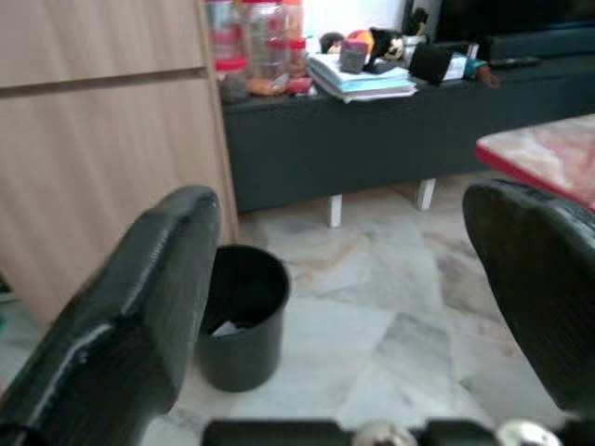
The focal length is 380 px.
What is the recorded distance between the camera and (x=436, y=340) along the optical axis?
1065mm

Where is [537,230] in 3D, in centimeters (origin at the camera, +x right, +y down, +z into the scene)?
(4.7, 0.2, 7.2)

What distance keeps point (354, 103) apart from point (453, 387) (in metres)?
0.82

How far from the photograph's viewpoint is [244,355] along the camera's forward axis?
830mm

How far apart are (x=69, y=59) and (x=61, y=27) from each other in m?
0.06

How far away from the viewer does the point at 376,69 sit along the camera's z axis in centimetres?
109.8

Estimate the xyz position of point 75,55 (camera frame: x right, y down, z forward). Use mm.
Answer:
(-420, -315, 722)

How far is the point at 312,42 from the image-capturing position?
4.190ft

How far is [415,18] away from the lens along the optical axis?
140.4cm

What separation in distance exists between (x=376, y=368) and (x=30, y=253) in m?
0.92

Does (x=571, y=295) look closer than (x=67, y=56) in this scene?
Yes

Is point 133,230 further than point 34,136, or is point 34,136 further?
point 34,136

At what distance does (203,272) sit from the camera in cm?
8.5

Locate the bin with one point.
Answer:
(238, 316)

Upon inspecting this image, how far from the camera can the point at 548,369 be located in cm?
7.2

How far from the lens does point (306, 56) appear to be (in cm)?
124.0

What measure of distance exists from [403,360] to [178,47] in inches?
37.12

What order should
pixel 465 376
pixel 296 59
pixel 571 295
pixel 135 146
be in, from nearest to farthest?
pixel 571 295 < pixel 135 146 < pixel 465 376 < pixel 296 59
